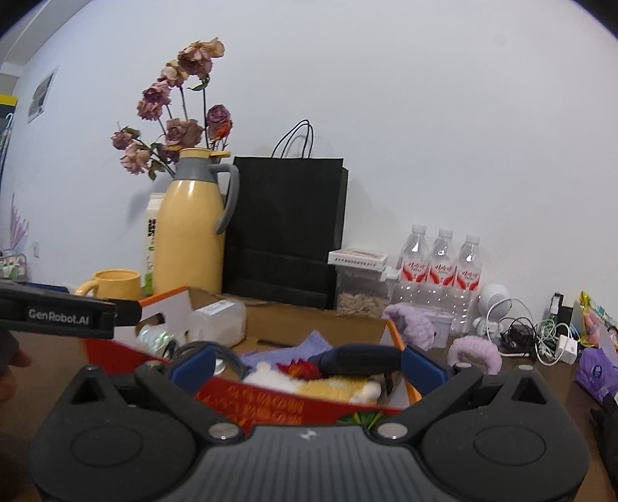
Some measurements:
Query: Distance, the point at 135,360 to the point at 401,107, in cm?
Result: 69.5 centimeters
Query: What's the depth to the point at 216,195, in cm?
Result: 49.1 centimeters
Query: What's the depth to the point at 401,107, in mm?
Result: 561 millimeters
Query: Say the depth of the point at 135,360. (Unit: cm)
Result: 21.3 centimeters
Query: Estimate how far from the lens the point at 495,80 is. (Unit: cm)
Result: 48.0 centimeters
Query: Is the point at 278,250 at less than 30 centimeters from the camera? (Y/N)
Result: N
